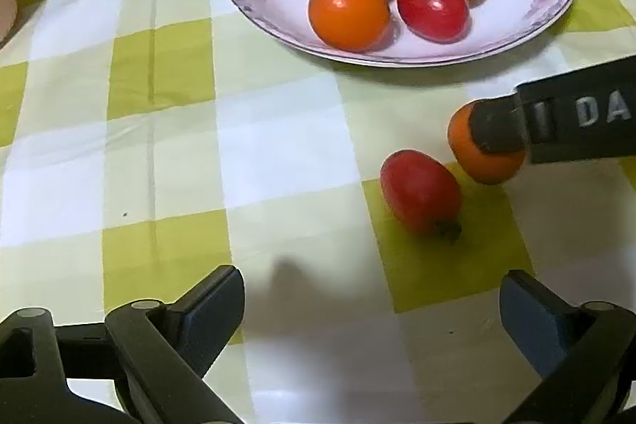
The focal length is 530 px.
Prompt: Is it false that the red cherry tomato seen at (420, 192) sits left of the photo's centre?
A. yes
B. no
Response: A

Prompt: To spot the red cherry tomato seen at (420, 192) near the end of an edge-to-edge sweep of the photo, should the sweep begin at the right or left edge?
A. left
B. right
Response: A

